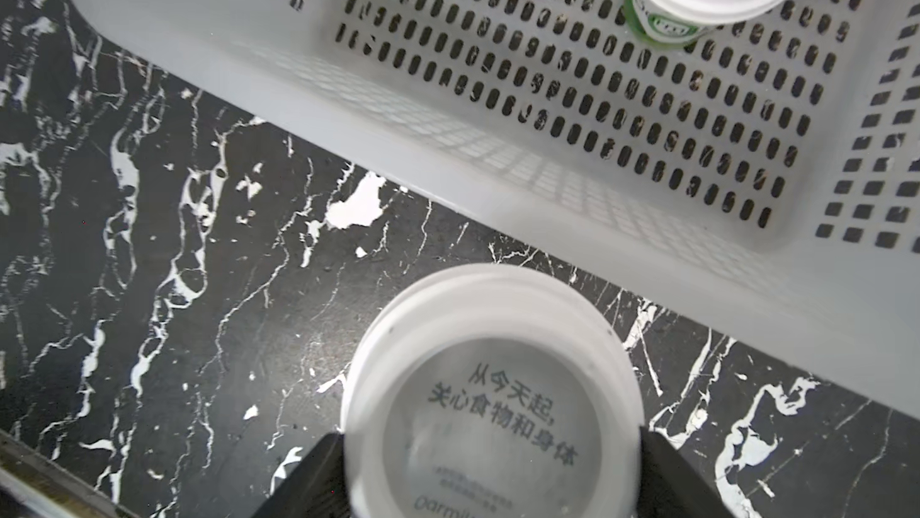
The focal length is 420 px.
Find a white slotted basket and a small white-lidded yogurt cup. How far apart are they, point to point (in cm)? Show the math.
White slotted basket: pixel (841, 179), depth ≈ 19.8 cm
Small white-lidded yogurt cup: pixel (543, 505), depth ≈ 9.5 cm
Difference in the image plane ≈ 17.0 cm
Depth difference = 19.8 − 9.5 = 10.3 cm
Total distance = √(difference in the image plane² + depth difference²) = √(17.0² + 10.3²) = 19.9 cm
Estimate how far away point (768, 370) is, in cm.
22.1
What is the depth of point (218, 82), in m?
0.14
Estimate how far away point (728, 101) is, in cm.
22.2
